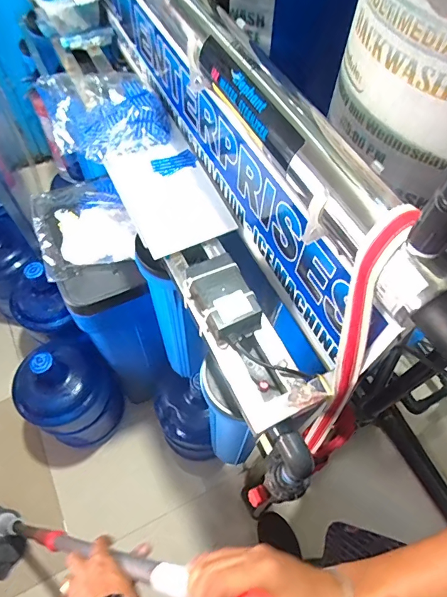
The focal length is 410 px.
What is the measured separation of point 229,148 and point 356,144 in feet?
0.555

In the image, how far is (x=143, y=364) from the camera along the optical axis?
110.5 centimetres

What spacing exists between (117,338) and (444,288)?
0.809 meters

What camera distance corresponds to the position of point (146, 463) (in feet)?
4.734

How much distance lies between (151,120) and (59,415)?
0.824 meters

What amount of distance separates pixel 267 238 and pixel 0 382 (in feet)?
4.588

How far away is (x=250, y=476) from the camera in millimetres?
1340

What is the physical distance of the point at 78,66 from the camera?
0.785 meters

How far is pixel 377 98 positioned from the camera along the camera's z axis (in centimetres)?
37.4

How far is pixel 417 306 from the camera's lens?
306mm

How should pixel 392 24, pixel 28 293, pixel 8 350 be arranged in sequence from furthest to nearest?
1. pixel 8 350
2. pixel 28 293
3. pixel 392 24

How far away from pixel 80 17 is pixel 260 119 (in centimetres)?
61.3

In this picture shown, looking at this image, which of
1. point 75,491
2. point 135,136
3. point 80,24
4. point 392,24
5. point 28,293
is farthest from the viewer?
point 75,491

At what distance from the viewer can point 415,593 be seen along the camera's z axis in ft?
1.141

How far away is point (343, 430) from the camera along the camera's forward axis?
2.546 ft

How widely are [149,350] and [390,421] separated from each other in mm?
923

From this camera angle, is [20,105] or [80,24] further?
[20,105]

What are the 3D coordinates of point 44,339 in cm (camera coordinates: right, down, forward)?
(-57.7, 13.3, 133.0)

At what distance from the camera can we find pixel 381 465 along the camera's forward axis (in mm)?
1381

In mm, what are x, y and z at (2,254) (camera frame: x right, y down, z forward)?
(-723, -143, 1345)

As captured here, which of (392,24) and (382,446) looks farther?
(382,446)

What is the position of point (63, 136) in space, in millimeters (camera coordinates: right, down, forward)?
(-235, -237, 602)

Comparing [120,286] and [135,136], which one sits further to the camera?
[120,286]
